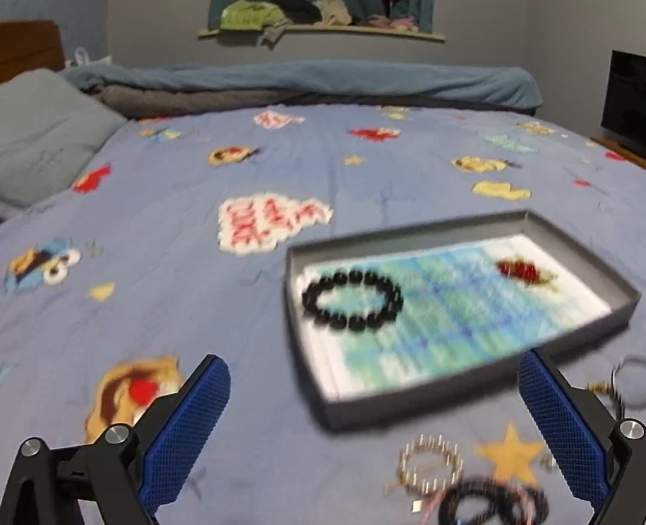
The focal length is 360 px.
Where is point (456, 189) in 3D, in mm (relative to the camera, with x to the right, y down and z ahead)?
(207, -115, 529)

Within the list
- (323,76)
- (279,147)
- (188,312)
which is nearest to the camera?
(188,312)

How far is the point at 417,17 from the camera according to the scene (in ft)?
6.537

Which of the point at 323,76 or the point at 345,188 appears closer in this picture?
the point at 345,188

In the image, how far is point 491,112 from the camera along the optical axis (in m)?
1.142

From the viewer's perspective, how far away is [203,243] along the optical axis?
40.7 cm

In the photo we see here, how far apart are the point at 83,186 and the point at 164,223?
0.257 m

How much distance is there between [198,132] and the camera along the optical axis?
841mm

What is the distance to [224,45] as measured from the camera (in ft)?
6.277

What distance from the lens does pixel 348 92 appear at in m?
1.122

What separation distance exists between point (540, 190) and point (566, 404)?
0.578 meters

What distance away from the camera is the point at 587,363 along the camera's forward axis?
0.225m

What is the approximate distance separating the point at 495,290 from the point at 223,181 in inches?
17.49

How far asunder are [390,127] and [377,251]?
0.612 meters

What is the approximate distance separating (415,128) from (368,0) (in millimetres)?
2252

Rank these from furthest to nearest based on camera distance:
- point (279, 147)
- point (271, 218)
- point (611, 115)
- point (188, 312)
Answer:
point (611, 115), point (279, 147), point (271, 218), point (188, 312)

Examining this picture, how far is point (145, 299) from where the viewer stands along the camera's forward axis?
323 mm

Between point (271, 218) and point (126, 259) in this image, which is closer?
point (126, 259)

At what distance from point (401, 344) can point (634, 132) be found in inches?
69.88

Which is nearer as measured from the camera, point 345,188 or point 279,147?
point 345,188

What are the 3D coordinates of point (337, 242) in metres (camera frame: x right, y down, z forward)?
(0.015, -0.020, 0.359)

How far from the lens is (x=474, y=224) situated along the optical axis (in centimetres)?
37.9

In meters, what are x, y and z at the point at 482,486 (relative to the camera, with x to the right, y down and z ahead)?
(0.090, 0.136, 0.169)
